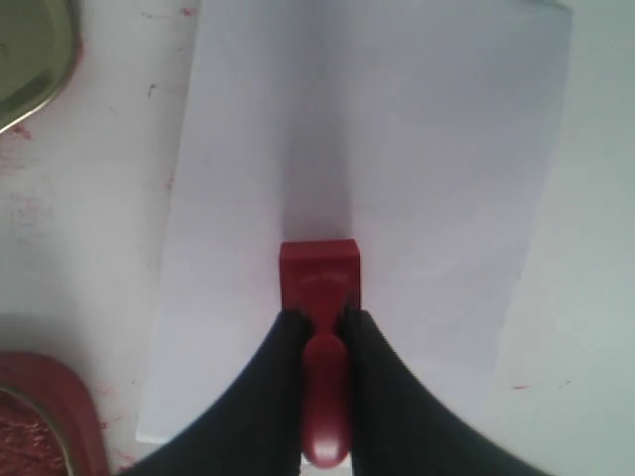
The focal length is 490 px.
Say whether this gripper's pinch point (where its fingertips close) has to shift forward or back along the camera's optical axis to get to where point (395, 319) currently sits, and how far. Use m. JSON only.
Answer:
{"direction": "forward", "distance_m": 0.048}

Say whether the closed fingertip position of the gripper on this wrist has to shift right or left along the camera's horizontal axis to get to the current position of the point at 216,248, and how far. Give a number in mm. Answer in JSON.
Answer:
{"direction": "left", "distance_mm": 35}

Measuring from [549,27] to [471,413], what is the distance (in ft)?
0.427

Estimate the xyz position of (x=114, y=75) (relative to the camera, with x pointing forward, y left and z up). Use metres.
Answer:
(0.153, 0.063, 0.044)

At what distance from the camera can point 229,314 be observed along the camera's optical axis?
167mm

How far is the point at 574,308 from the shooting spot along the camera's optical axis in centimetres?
16.6

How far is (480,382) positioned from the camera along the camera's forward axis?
171 mm

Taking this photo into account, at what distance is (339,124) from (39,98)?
3.57 inches

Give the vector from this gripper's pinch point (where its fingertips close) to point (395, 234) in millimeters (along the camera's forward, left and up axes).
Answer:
(43, -25, 26)

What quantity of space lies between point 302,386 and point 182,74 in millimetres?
103

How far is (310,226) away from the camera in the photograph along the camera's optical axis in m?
0.162

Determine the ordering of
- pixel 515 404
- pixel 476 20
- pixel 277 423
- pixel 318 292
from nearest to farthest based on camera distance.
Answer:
pixel 277 423 → pixel 318 292 → pixel 476 20 → pixel 515 404

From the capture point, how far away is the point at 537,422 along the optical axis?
173 millimetres

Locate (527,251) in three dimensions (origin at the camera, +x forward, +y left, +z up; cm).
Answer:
(16.3, -7.0, -1.2)

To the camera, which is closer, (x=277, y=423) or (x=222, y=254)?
(x=277, y=423)

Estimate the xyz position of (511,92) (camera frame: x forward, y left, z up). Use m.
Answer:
(0.155, -0.061, 0.039)

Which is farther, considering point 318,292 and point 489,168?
point 489,168

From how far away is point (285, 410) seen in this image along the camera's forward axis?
3.10 inches

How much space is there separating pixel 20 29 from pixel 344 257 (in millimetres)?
120

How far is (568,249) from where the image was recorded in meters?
0.163

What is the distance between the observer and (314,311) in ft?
0.368

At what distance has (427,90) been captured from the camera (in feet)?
0.507

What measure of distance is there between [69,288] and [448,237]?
128mm

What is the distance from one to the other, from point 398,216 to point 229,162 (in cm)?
5.8

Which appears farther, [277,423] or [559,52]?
[559,52]

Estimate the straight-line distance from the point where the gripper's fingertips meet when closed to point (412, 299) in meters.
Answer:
0.056

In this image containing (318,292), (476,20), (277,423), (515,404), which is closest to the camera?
(277,423)
